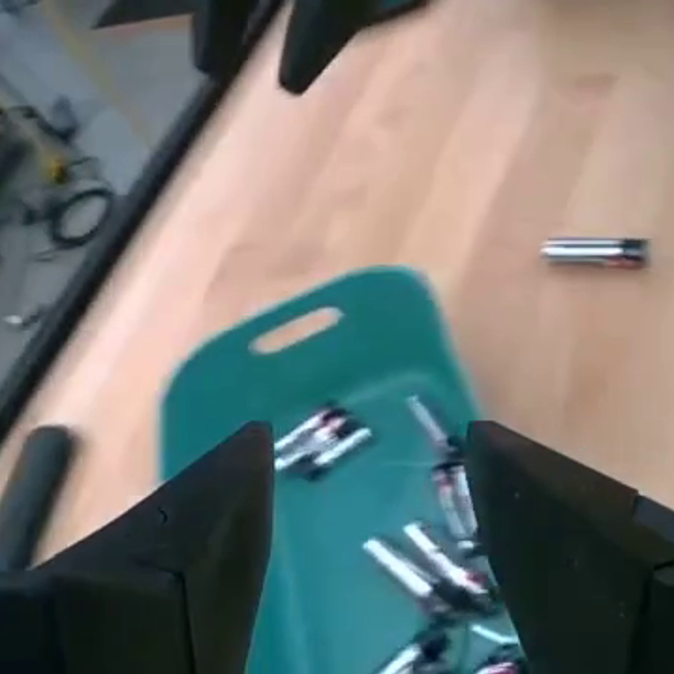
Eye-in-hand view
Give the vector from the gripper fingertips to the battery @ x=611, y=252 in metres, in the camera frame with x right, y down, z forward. (0.145, -0.067, 0.206)
